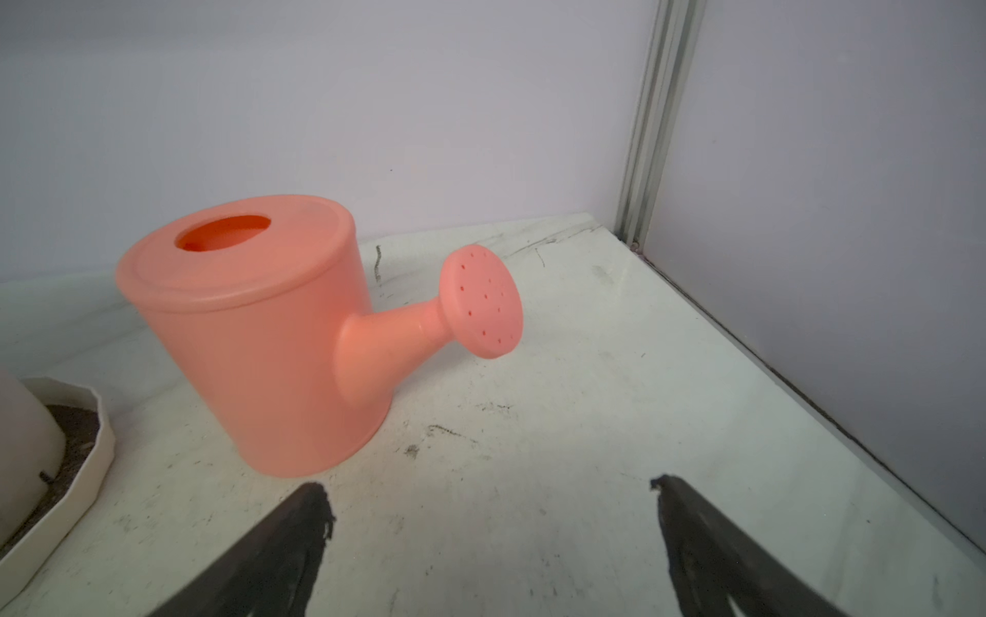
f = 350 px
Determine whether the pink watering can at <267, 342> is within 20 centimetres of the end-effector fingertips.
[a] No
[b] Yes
b
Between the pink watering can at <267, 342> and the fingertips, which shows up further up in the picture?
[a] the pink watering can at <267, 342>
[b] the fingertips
a
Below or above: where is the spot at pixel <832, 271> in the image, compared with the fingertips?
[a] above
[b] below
a
